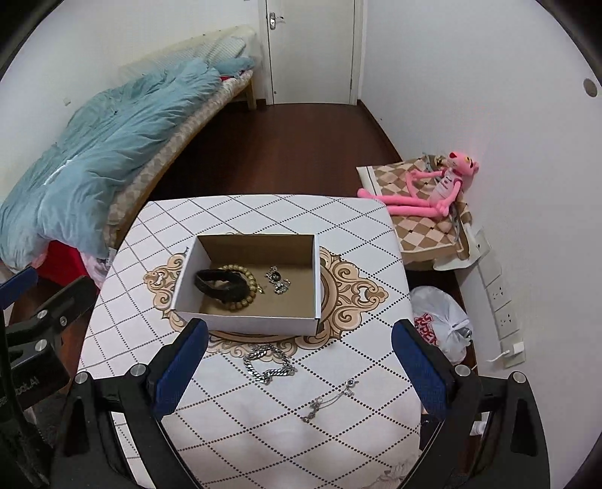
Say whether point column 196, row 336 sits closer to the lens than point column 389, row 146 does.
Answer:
yes
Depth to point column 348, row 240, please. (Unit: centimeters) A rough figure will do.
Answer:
39 cm, roughly.
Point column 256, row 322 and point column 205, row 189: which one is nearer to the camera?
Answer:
Going with point column 256, row 322.
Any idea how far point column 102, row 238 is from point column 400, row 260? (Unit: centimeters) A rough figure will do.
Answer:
Roughly 65 cm.
